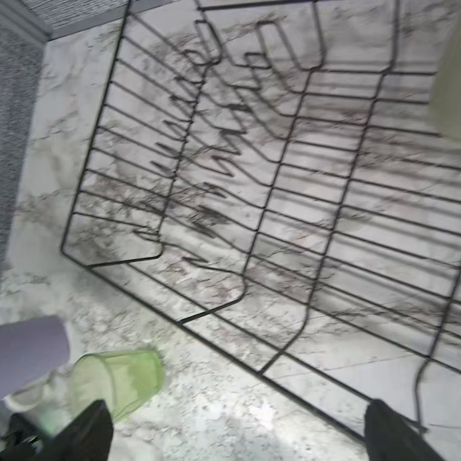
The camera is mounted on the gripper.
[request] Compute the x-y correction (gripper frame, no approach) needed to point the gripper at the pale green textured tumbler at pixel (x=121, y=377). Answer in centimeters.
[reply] Move 12.8cm to the left and 18.5cm down.
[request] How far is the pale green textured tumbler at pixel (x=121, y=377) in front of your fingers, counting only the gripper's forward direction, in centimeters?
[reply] Estimated 18.0cm.
